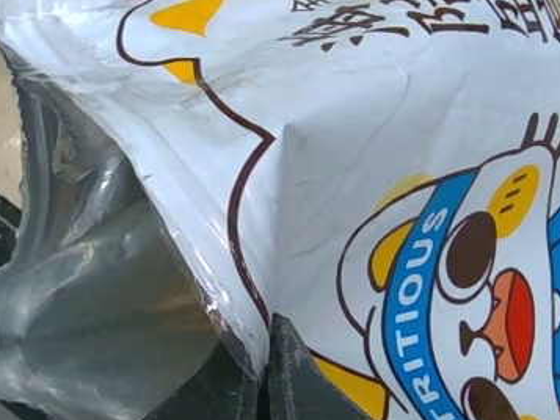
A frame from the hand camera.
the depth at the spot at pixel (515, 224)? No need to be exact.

Roughly 7 inches from the viewpoint.

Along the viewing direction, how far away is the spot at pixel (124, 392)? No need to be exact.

Maybe 7 inches.

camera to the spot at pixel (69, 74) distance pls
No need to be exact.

About 6 inches.

